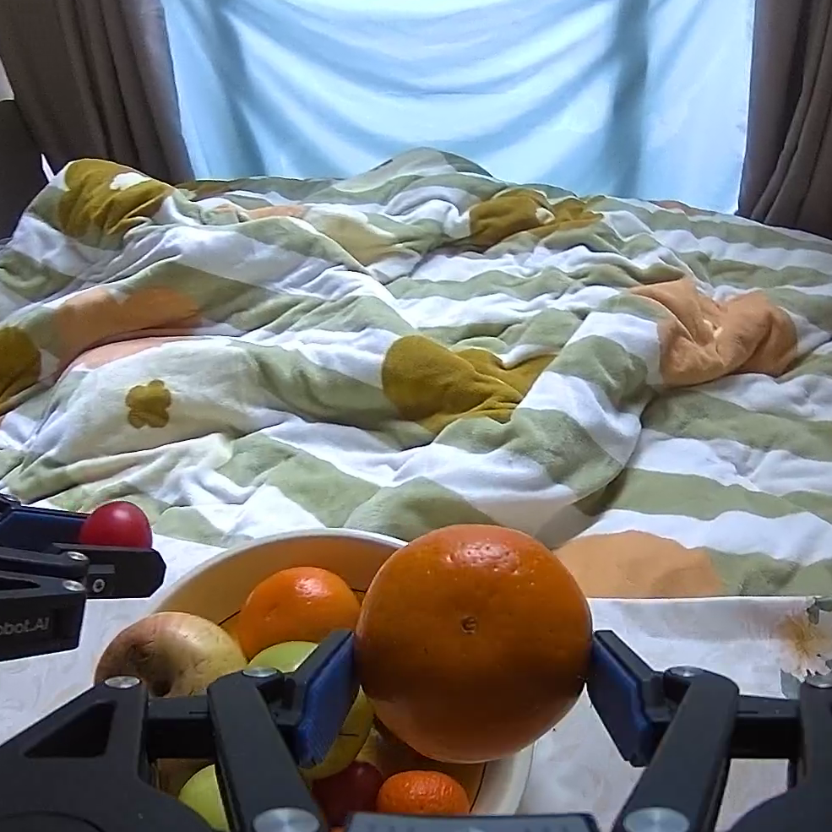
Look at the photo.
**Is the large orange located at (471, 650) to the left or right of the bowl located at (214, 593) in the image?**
Right

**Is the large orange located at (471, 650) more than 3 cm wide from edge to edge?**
Yes

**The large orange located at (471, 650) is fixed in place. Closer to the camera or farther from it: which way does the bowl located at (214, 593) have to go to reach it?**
Closer

